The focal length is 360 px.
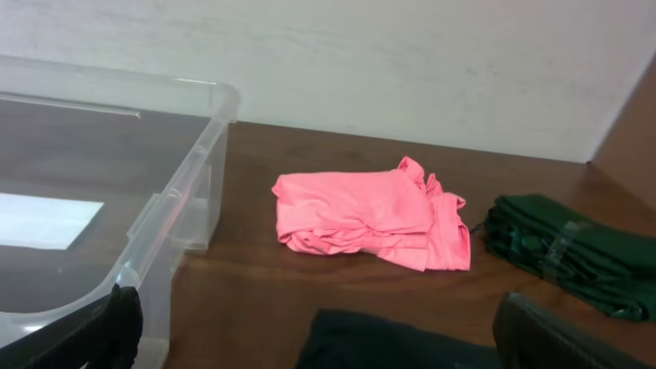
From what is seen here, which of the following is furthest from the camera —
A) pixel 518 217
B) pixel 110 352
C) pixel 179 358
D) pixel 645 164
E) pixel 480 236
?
pixel 645 164

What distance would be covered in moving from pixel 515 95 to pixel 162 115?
54.4 cm

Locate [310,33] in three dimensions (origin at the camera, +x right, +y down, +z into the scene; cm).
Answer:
(-2.6, -22.6, 53.8)

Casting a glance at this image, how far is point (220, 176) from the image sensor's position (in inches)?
13.79

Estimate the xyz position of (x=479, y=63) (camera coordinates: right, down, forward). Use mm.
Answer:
(240, -191, 573)

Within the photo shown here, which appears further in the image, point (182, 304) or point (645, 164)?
point (645, 164)

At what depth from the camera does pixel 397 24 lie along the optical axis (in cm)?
53.8

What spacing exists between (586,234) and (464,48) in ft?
1.093

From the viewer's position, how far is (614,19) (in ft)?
1.807

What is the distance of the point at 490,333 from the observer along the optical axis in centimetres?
30.4

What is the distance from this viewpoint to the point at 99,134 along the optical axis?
34.7 cm

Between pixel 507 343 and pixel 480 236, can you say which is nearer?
pixel 507 343

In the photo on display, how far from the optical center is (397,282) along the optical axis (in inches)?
13.37

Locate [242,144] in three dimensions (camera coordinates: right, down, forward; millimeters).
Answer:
(-129, -60, 535)

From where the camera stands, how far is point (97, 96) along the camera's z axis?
331mm

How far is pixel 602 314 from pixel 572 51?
0.421 meters

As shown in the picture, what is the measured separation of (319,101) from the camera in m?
0.592

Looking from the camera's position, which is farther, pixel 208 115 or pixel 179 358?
pixel 208 115

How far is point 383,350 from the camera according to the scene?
0.807ft

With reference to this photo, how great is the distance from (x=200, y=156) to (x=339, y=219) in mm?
164

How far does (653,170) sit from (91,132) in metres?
0.758

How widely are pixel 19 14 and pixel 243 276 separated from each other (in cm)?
53.5

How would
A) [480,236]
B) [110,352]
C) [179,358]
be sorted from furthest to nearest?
[480,236] → [179,358] → [110,352]
